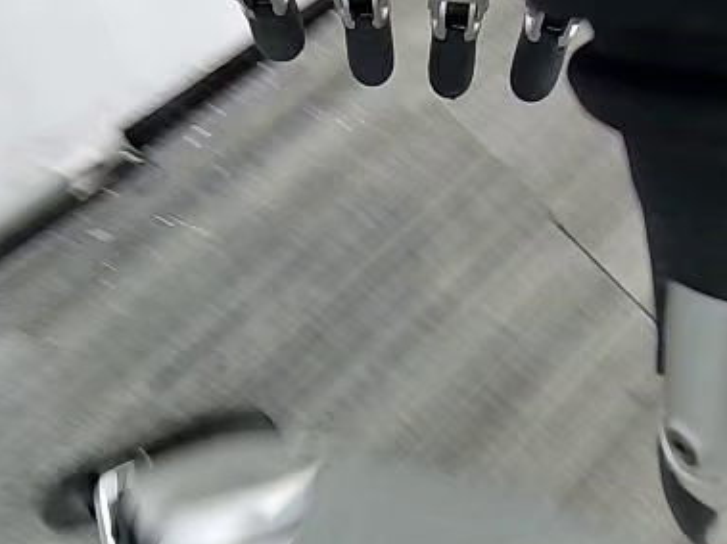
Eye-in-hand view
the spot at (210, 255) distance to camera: 60.2 cm
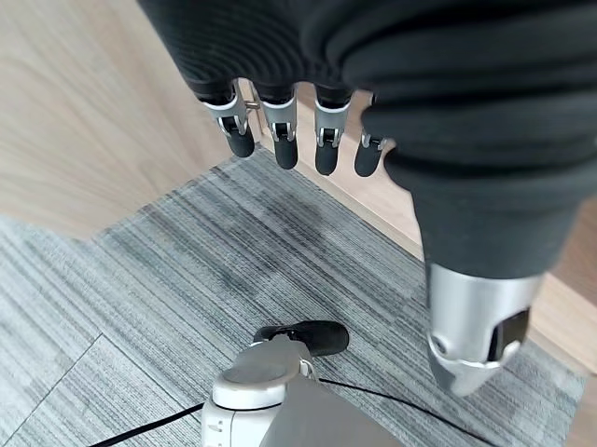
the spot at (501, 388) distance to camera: 56.4 cm
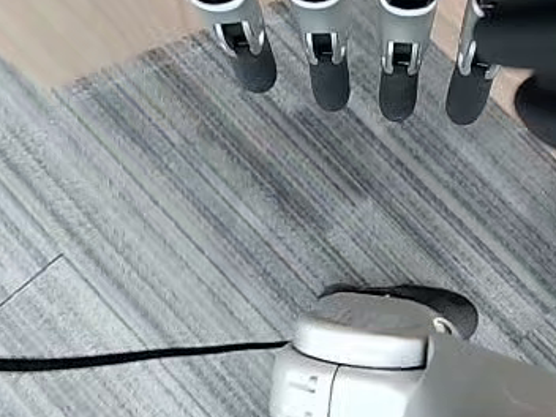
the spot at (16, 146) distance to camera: 64.4 cm
